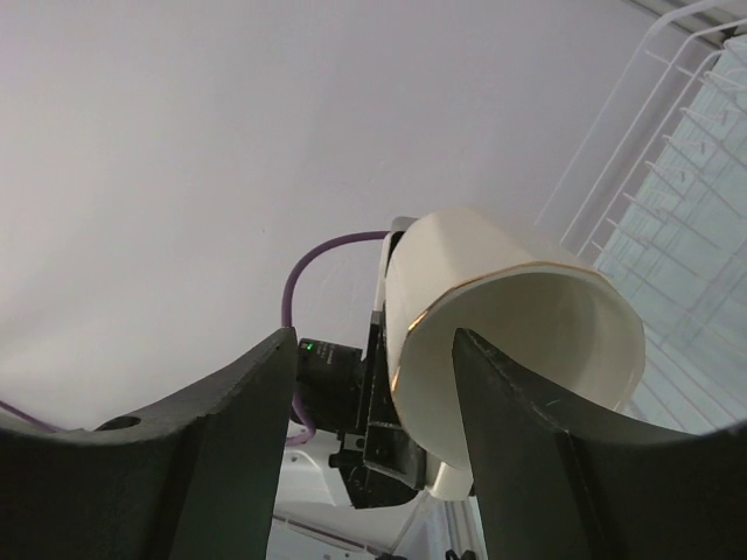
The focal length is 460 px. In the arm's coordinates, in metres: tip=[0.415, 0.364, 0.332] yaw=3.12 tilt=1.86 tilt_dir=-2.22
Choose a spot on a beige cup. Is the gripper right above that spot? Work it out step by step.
Beige cup: at (519, 288)
Where the gripper would land: (398, 345)
Error right in the picture ≈ 0.032 m
Error up in the picture ≈ 0.032 m
Picture right, in the arm's axes = (cos(yaw), sin(yaw)) = (cos(3.12), sin(3.12)) = (-1.000, 0.022)
Picture up, in the arm's axes = (-sin(yaw), cos(yaw)) = (-0.022, -1.000)
Move = error right × picture right + error up × picture up = 0.032 × (-1.000, 0.022) + 0.032 × (-0.022, -1.000) = (-0.033, -0.031) m
Goal = tip + move = (0.415, 0.364) + (-0.033, -0.031) = (0.382, 0.333) m
Length of the move = √((-0.033)² + (-0.031)²) = 0.045 m
Lined up (within 0.02 m)? 0.045 ≥ 0.02, so no
